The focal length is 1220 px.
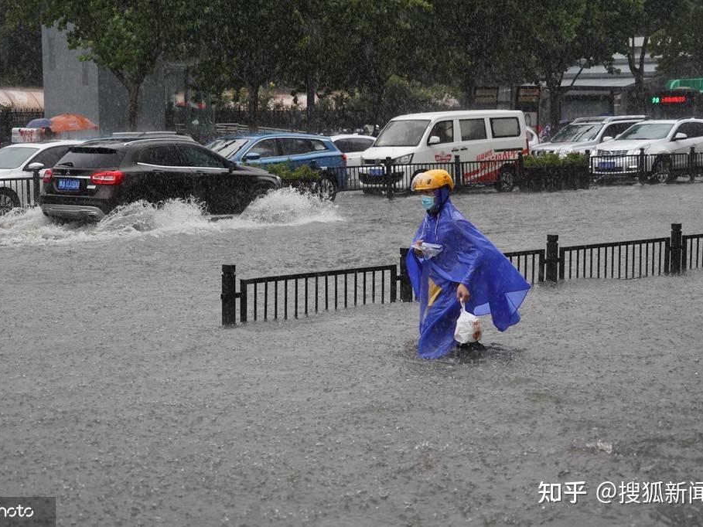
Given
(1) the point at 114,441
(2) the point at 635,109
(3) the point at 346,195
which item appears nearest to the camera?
(1) the point at 114,441

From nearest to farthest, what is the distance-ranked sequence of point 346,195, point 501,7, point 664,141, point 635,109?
point 346,195 < point 664,141 < point 501,7 < point 635,109

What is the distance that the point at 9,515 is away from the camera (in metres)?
5.71

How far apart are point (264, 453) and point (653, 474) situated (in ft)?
6.88

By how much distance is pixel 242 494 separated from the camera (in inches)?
237

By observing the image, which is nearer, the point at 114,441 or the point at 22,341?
the point at 114,441

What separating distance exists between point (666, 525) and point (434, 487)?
45.7 inches

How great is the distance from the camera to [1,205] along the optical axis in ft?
64.7

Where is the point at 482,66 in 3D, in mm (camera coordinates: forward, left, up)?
(47633, -5091, 7667)

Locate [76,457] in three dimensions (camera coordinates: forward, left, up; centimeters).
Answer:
(671, 151, -107)

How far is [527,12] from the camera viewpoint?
4359 cm

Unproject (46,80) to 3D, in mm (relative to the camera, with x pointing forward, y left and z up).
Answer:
(41400, 10364, 6221)

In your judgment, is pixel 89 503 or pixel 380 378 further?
pixel 380 378

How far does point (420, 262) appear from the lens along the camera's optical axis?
9453mm

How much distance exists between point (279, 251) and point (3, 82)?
55.4 m

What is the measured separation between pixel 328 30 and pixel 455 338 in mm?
30761

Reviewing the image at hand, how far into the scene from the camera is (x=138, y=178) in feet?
60.4

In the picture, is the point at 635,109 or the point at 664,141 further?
the point at 635,109

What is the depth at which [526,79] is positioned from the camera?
190ft

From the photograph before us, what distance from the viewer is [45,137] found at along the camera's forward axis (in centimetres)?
3679

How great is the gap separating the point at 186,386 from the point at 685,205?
60.5ft

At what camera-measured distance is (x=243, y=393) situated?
8.35 m

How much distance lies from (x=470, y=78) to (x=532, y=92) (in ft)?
7.72
